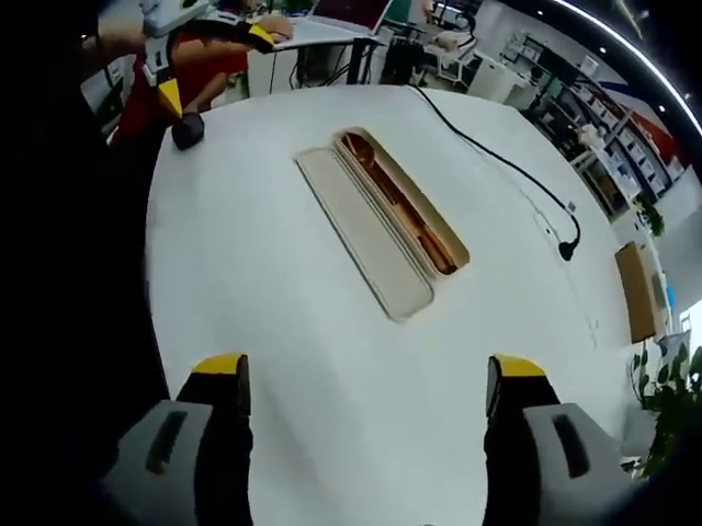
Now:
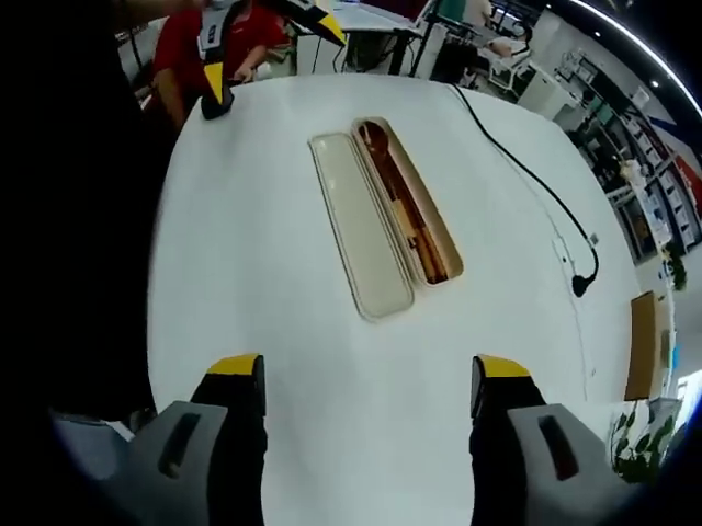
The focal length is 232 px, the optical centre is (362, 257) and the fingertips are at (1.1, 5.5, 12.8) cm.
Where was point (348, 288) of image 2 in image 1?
[370, 292]
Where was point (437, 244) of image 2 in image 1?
[441, 239]
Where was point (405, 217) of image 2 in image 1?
[406, 219]
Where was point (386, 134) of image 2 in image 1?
[369, 143]
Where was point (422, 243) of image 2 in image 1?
[427, 240]
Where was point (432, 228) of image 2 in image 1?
[433, 225]
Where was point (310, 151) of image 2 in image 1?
[298, 167]
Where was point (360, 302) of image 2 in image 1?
[386, 305]
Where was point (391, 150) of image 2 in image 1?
[377, 159]
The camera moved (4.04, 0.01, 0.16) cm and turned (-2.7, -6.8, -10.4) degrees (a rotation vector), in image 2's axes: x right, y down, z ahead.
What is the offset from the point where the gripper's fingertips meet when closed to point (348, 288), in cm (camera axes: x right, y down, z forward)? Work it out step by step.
Same point in image 1: (370, 292)
Lens distortion: small
With the camera's turn undone = (370, 292) rotated by (2.7, 6.8, 10.4) degrees = (392, 285)
Disparity in x = 392 - 348 = 44 px
Pixels from centre = 392 - 362 = 30 px
Depth = (focal length × move right - pixels from centre × move ahead) / disparity = (232 × 4.04 - 30 × 0.16) / 44 = (937.28 - 4.8) / 44 = 932.48 / 44 = 21.2 cm
Right of the camera = (x - centre x) × depth / focal length = (348 - 362) × 21.2 / 232 = -1.3 cm
Down from the camera = (y - centre y) × depth / focal length = (288 - 257) × 21.2 / 232 = 2.8 cm
From the fingertips = (right, down, depth) - fingertips = (-1.3, 2.8, 21.2) - (1.1, 5.5, 12.8) = (-2.4, -2.7, 8.4) cm
Between the fingers? no
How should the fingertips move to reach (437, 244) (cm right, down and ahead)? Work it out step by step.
Same point in image 1: (441, 239)
Lens distortion: small
With the camera's turn undone = (441, 239) rotated by (2.7, 6.8, 10.4) degrees = (477, 245)
Disparity in x = 477 - 437 = 40 px
Pixels from centre = 477 - 362 = 115 px
Depth = (focal length × move right - pixels from centre × move ahead) / disparity = (232 × 4.04 - 115 × 0.16) / 40 = (937.28 - 18.4) / 40 = 918.88 / 40 = 23.0 cm
Right of the camera ≈ 7.7 cm
Down from the camera ≈ -1.3 cm
From the fingertips = (right, down, depth) - fingertips = (7.7, -1.3, 23.0) - (1.1, 5.5, 12.8) = (6.6, -6.8, 10.2) cm
Between the fingers? no
